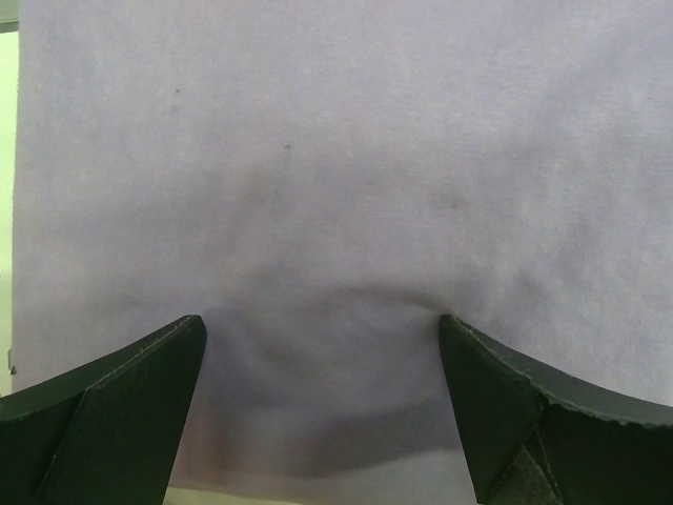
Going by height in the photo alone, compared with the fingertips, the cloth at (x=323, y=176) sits higher.
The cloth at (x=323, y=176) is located 58 mm from the end effector's fingertips.
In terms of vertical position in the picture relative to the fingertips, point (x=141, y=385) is further down.
